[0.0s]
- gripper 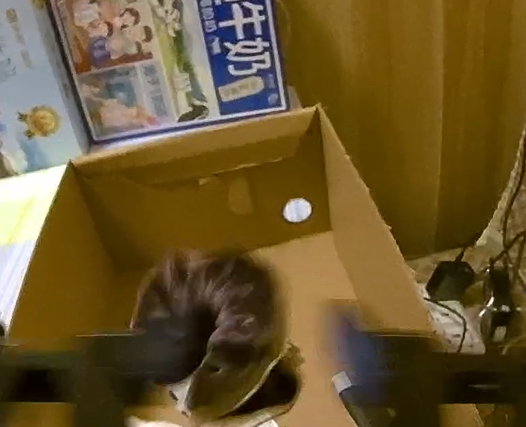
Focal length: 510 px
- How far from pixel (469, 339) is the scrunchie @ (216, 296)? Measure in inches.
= 24.7
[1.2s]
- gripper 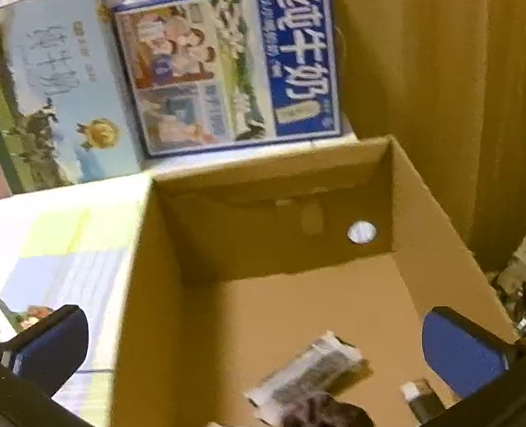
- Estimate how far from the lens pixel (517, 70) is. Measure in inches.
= 30.3
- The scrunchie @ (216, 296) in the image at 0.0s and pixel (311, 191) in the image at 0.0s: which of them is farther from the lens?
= pixel (311, 191) in the image at 0.0s
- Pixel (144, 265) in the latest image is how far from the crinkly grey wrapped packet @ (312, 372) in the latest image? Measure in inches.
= 5.7
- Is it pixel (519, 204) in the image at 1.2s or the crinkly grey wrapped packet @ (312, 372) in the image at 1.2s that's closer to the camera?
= crinkly grey wrapped packet @ (312, 372) in the image at 1.2s
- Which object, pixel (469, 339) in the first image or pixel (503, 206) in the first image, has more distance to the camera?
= pixel (503, 206) in the first image
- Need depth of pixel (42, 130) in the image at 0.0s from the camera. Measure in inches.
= 24.3
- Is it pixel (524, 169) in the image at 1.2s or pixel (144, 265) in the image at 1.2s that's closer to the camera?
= pixel (144, 265) in the image at 1.2s
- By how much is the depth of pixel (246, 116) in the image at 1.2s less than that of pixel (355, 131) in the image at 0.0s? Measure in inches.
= 5.4
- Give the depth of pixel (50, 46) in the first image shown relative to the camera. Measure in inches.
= 22.1
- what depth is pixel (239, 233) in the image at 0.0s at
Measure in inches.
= 17.8
